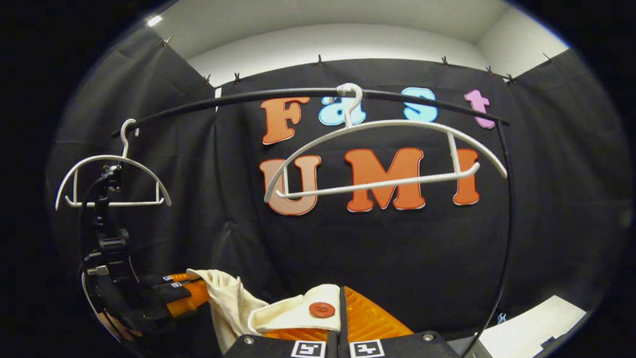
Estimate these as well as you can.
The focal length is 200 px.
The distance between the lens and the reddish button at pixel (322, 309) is 93 mm.
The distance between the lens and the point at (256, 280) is 971 mm.
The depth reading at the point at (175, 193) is 860 mm.
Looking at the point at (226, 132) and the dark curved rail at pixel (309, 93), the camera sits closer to the dark curved rail at pixel (309, 93).
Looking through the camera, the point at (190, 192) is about 929 mm away.
